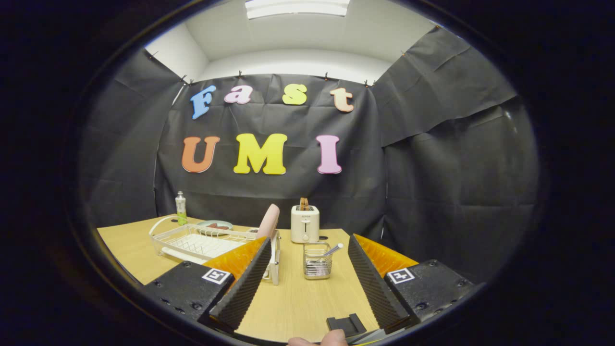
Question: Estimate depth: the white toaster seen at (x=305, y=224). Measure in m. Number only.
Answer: 0.619

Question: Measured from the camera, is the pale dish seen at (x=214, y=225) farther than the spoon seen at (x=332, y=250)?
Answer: yes

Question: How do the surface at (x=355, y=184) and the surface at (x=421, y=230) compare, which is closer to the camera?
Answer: surface at (x=421, y=230)

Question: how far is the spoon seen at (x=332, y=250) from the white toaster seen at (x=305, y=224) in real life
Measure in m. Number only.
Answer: 0.299

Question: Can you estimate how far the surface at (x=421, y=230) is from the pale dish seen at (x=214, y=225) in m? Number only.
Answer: 1.127

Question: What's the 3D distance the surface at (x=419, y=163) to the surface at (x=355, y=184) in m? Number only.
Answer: 0.463

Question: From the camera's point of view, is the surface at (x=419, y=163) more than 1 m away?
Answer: no

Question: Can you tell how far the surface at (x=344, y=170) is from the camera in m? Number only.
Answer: 1.027

